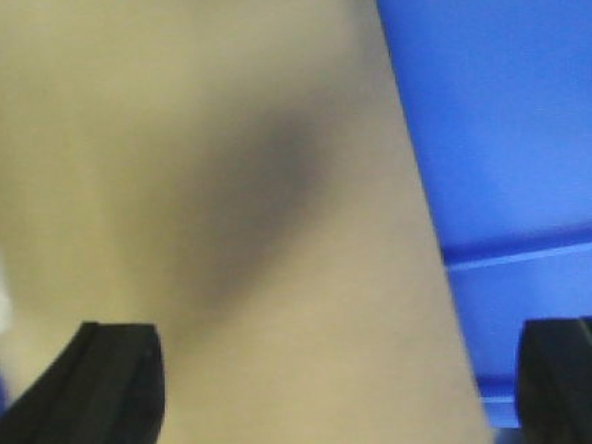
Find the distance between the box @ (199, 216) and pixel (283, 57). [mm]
My estimate is 81 millimetres.
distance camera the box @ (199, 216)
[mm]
The camera is 209 millimetres from the box @ (199, 216).
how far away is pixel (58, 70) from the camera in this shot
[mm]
Pixel (58, 70) sits about 193 millimetres away.
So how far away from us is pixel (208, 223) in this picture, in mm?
Pixel (208, 223) sits about 212 millimetres away.
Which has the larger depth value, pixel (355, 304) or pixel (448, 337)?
Pixel (448, 337).
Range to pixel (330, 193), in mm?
Maybe 269 millimetres.
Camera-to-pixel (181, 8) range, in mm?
The camera is 219 millimetres from pixel (181, 8).
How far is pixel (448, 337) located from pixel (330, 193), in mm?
Estimated: 97 millimetres.
